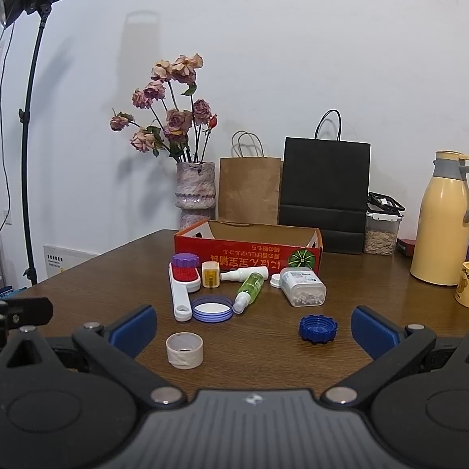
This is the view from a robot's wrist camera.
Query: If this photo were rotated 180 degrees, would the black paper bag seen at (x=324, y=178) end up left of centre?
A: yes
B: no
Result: A
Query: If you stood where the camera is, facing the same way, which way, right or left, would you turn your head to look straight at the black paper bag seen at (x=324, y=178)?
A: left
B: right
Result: B
